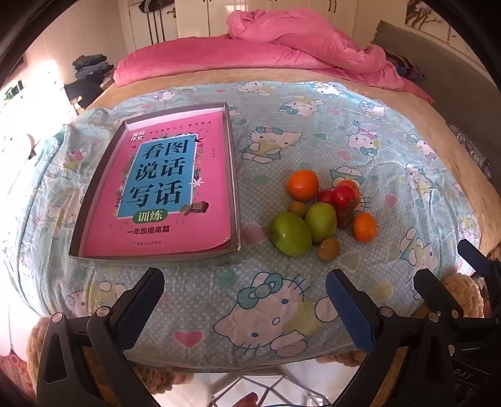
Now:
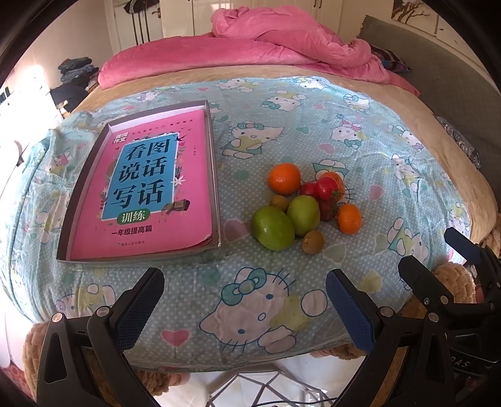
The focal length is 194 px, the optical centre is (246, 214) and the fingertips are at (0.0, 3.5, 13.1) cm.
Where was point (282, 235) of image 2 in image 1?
[299, 241]
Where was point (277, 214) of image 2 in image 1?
[295, 221]
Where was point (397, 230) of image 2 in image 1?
[410, 240]
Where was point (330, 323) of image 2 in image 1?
[341, 330]
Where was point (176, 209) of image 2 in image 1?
[194, 210]
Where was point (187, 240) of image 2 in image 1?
[205, 243]
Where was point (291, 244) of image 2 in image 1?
[307, 250]
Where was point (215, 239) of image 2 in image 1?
[234, 243]
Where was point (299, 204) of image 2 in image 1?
[316, 211]
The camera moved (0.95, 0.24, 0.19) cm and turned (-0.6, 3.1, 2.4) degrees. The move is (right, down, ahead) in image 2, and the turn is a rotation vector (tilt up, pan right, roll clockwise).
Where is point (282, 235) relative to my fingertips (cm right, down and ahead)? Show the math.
Match in image 1: (299, 241)
Lens distortion: small
Corrected for the turn = (299, 241) rotated by (0.6, -3.1, -2.4) degrees = (289, 237)
Parallax in x = 289 − 282 = 7 px, too small to triangulate
Depth ≈ 20.0 cm
Right of the camera = (x − centre x) × depth ÷ focal length = (282 − 246) × 20.0 ÷ 194 = 3.7 cm
Down from the camera = (y − centre y) × depth ÷ focal length = (235 − 214) × 20.0 ÷ 194 = 2.2 cm
From the fingertips = (right, down, depth) − fingertips = (3.7, 2.2, 20.0) − (0.0, 3.5, 13.1) = (3.7, -1.3, 6.9) cm
Between the fingers? no
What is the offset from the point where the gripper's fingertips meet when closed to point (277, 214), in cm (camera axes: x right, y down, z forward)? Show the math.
Match in image 1: (295, 221)
Lens distortion: small
Corrected for the turn = (295, 221) rotated by (0.6, -3.1, -2.4) degrees = (284, 217)
Parallax in x = 284 − 277 = 7 px, too small to triangulate
Depth ≈ 20.6 cm
Right of the camera = (x − centre x) × depth ÷ focal length = (277 − 246) × 20.6 ÷ 194 = 3.3 cm
Down from the camera = (y − centre y) × depth ÷ focal length = (214 − 214) × 20.6 ÷ 194 = 0.0 cm
From the fingertips = (right, down, depth) − fingertips = (3.3, 0.0, 20.6) − (0.0, 3.5, 13.1) = (3.3, -3.5, 7.5) cm
Between the fingers? no
